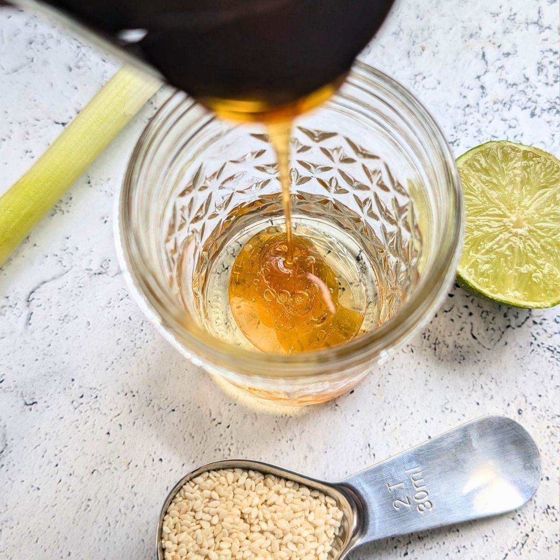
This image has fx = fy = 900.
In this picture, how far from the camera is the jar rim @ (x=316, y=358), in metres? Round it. 0.17 metres
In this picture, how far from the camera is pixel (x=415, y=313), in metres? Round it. 0.18 metres
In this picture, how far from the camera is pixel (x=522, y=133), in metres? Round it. 0.25 metres
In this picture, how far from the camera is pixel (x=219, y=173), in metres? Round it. 0.22 metres
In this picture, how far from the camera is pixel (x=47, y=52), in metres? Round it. 0.25 metres
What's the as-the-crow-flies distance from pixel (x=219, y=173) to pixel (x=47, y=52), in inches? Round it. 3 inches
